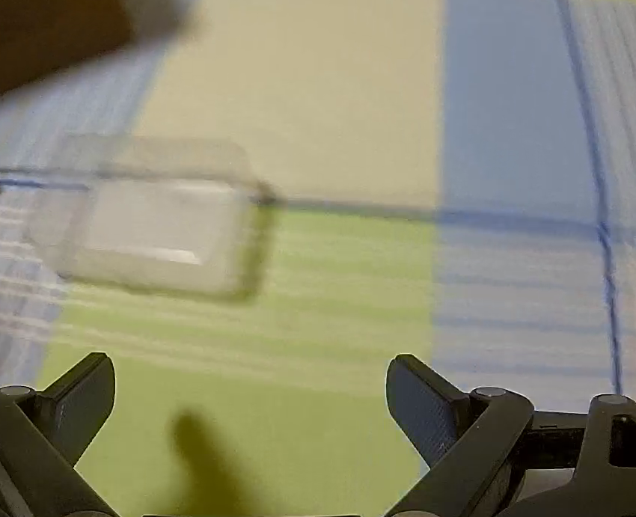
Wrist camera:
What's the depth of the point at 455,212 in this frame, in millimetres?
~226 millimeters
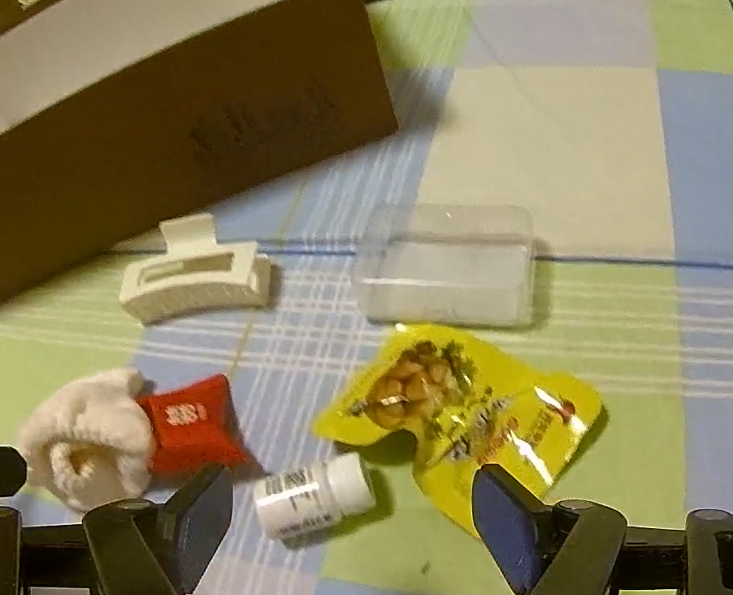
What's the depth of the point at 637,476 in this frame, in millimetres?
~232 millimeters
